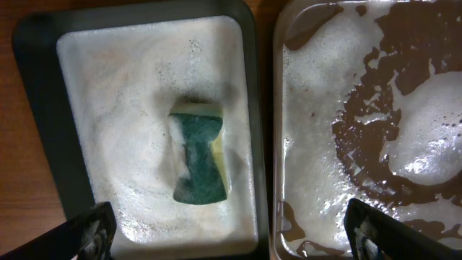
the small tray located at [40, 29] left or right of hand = Left
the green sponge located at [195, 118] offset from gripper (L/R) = Left by 3.1 cm
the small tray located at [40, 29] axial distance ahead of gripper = 13.8 cm
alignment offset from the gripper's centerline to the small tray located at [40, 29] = Left by 15.7 cm, then up by 6.3 cm
